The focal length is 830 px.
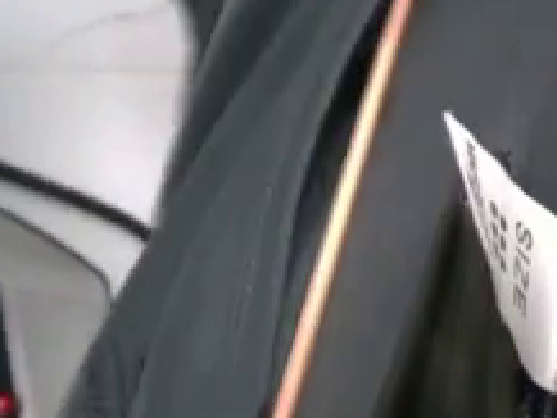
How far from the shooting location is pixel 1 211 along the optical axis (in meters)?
0.942

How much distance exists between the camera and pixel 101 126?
124.5 centimetres

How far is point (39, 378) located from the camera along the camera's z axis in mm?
874

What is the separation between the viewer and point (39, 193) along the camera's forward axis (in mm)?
1186

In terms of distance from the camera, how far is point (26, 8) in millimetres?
1266
